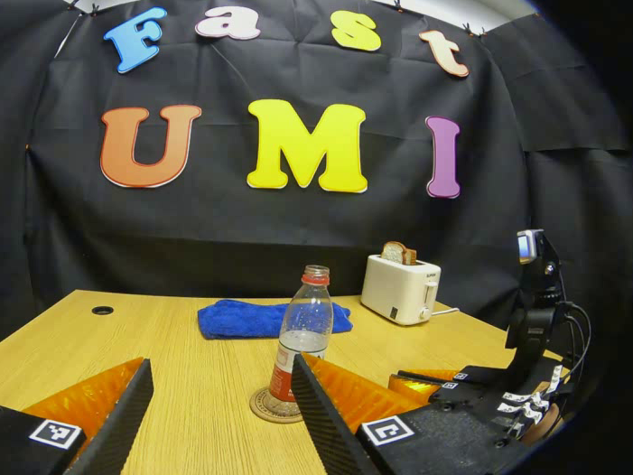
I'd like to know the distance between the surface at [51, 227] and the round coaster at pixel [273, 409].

~785 millimetres

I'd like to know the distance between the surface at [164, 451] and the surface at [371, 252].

~770 millimetres

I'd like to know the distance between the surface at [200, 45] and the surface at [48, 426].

~1031 millimetres

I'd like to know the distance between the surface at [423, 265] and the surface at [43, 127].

~1143 millimetres

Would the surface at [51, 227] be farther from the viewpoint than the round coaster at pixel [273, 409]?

yes

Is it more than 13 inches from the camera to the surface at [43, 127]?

yes

